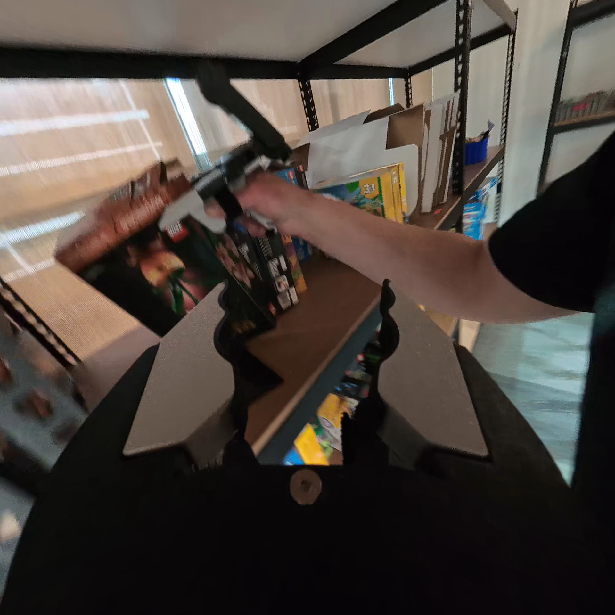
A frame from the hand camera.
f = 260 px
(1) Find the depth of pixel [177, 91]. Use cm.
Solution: 76.6 cm
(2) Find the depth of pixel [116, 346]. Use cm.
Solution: 65.5 cm
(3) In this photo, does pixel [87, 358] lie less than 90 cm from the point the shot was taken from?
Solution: Yes
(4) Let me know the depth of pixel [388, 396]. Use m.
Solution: 0.071 m
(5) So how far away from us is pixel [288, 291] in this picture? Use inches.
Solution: 22.3 in
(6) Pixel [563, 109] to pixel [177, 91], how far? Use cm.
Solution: 260.6 cm
